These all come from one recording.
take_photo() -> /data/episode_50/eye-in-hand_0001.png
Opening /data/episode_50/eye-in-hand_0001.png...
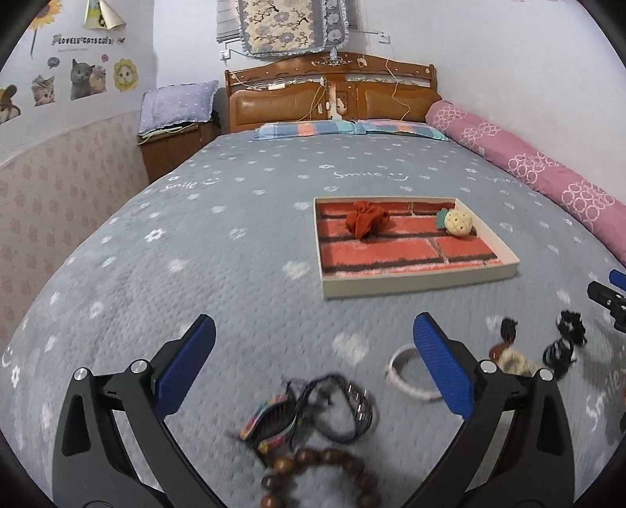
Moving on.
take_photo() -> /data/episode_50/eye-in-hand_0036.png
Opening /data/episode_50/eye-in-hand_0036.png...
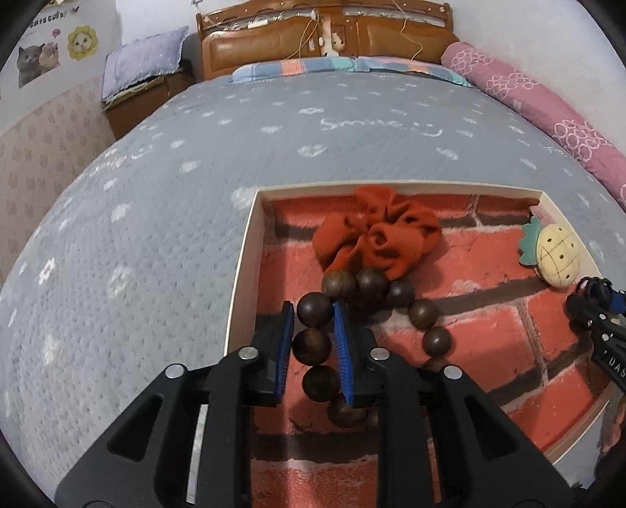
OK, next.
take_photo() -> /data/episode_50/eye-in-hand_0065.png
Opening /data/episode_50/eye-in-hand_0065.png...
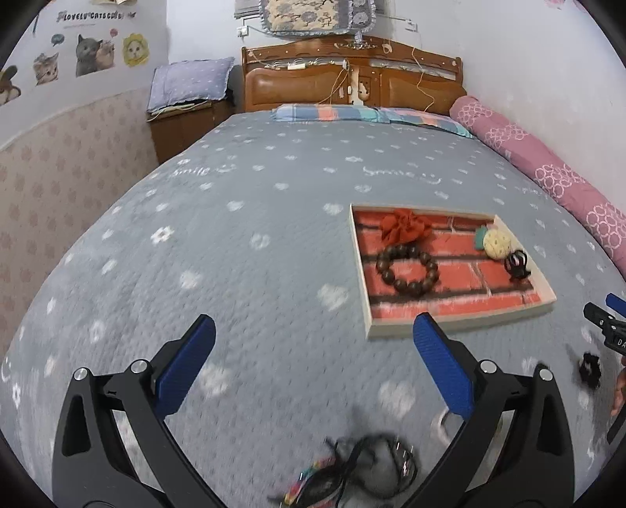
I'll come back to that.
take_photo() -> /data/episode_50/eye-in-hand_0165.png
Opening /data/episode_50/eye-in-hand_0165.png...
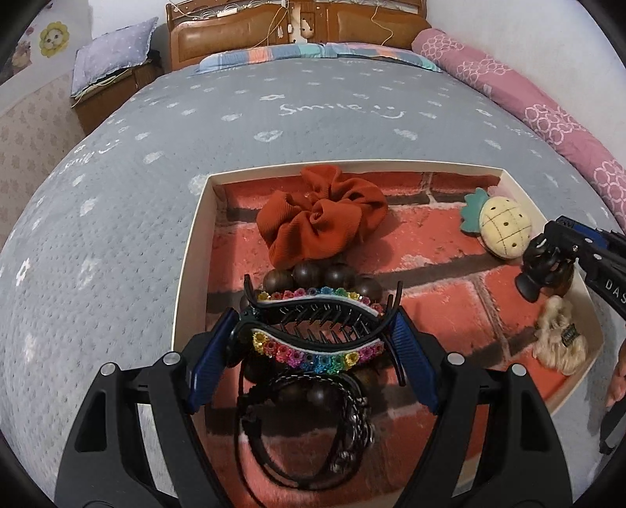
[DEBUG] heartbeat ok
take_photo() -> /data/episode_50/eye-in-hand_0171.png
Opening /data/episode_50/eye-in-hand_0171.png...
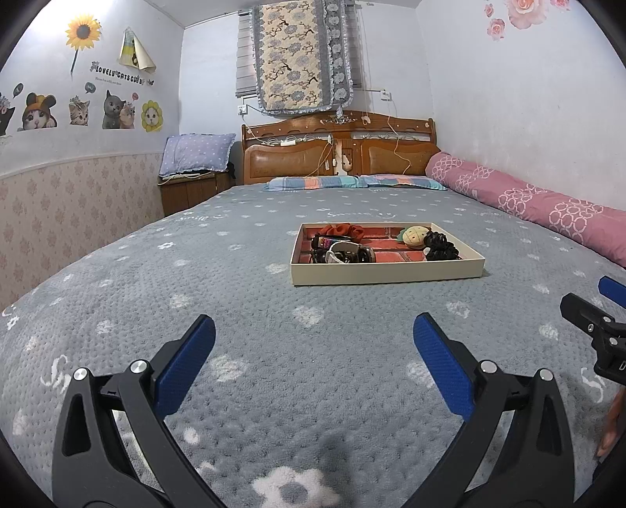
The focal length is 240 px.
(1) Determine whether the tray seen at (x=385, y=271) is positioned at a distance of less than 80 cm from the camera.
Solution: yes
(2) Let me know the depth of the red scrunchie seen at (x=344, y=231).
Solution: ~47.9 cm
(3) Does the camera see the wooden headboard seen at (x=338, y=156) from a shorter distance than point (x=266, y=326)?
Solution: no
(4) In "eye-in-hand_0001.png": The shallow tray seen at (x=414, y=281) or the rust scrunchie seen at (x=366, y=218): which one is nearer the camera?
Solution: the shallow tray
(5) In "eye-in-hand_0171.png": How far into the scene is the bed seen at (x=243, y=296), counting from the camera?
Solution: ~33.0 cm
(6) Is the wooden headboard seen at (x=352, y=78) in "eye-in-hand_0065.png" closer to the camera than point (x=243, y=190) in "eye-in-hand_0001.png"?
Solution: no
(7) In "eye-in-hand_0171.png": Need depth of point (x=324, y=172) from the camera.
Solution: ~193.6 cm
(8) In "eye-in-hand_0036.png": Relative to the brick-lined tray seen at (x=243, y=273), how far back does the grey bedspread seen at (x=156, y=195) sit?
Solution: ~13.2 cm
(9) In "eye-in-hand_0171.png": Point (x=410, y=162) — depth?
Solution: ~185.8 cm
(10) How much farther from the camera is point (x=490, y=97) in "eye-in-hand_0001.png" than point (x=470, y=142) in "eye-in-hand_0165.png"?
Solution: 66.7 cm
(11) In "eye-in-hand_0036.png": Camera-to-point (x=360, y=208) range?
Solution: ~18.4 cm
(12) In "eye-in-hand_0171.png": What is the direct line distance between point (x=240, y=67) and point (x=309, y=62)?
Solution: ~67.2 cm
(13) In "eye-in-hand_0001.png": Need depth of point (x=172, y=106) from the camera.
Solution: ~138.8 cm
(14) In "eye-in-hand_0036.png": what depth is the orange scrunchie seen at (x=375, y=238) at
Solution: ~13.3 cm
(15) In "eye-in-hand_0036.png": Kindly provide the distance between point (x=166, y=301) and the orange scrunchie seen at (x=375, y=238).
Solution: ~16.2 cm
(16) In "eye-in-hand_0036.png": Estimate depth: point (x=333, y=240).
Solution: ~14.5 cm
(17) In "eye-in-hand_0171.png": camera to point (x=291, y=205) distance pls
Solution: ~103.5 cm
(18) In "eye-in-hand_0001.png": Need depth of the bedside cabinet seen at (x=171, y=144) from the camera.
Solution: ~149.5 cm
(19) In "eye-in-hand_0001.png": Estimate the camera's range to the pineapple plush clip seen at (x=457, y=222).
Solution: ~38.8 cm
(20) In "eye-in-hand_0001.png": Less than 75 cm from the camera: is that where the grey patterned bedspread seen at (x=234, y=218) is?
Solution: yes
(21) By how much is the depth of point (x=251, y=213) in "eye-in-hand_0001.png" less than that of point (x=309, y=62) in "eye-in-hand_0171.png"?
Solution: 120.6 cm
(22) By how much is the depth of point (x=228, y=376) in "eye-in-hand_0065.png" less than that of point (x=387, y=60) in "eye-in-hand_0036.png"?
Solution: 76.3 cm
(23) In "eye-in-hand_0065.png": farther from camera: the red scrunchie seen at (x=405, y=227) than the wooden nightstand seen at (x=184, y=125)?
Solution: no
